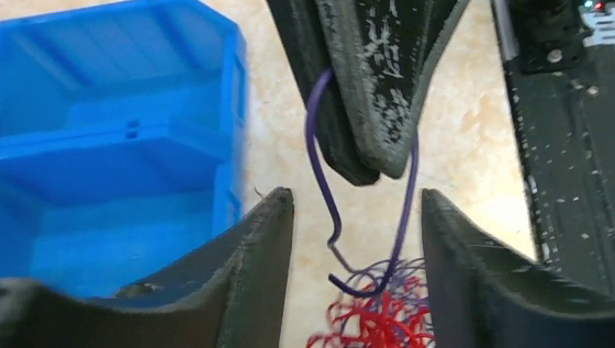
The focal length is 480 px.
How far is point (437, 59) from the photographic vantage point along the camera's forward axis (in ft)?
0.352

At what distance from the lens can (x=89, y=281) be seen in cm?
48.7

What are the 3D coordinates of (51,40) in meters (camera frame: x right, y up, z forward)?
(-0.267, 0.141, 0.515)

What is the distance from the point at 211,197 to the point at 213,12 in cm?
18.9

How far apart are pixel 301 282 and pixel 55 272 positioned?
0.248 m

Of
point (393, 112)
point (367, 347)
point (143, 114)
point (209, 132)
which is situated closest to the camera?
point (393, 112)

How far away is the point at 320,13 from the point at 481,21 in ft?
1.597

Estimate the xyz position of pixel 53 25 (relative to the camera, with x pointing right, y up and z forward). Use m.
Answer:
(-0.257, 0.151, 0.497)

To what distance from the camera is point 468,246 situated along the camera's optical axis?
0.095 m

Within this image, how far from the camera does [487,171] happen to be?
445 mm

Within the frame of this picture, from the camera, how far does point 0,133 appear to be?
0.484 m

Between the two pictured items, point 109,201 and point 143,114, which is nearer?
point 109,201

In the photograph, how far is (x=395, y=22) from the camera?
0.330 ft

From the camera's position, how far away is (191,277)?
85 mm

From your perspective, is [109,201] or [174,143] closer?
[174,143]

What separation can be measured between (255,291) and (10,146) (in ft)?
1.363

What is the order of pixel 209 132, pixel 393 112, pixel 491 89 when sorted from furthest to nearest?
pixel 491 89
pixel 209 132
pixel 393 112

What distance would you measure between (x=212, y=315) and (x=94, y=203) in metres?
0.495

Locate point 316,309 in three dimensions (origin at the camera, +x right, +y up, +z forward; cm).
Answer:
(1.0, -11.9, 43.1)

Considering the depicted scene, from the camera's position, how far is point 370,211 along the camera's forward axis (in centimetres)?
45.5

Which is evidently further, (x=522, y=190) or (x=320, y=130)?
(x=522, y=190)

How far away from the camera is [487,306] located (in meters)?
0.071

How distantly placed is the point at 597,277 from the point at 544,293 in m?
0.385
